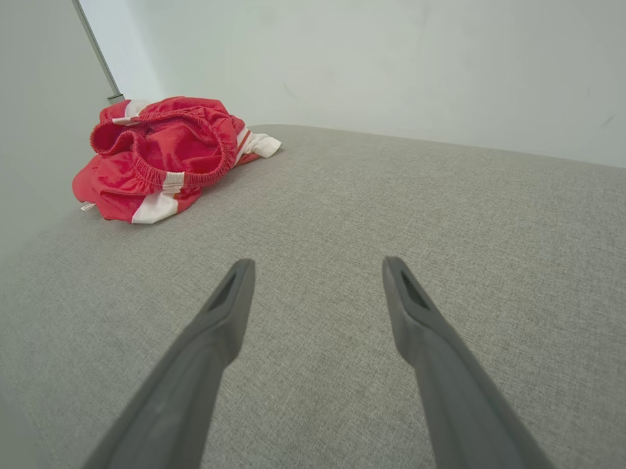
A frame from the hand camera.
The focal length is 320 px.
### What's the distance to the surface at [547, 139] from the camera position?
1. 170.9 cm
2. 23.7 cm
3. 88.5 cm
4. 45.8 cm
4

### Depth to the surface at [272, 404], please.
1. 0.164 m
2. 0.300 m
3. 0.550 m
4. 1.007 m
1

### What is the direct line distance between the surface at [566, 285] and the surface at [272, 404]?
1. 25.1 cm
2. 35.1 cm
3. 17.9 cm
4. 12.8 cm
3

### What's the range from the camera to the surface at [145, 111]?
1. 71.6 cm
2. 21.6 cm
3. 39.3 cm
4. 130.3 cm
3

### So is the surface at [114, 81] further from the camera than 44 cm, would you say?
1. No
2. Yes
2

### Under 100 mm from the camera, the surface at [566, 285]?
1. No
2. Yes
1

